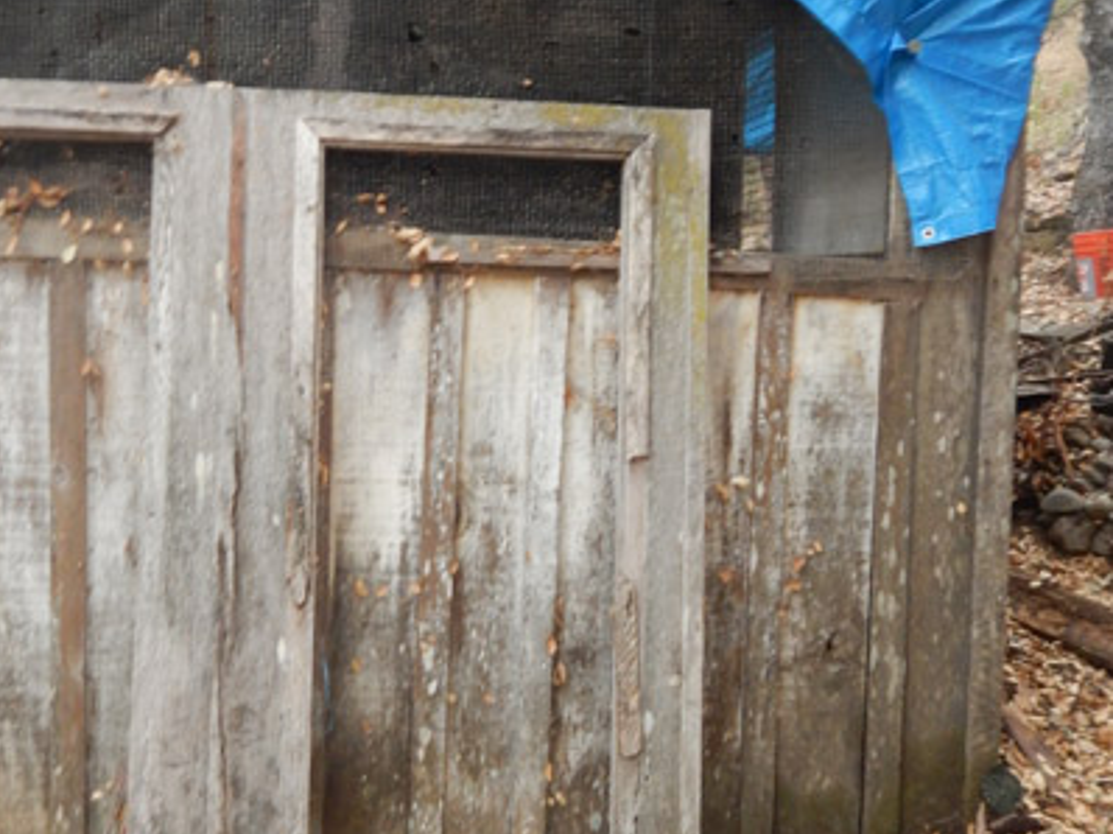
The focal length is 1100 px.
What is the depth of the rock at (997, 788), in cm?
282.3
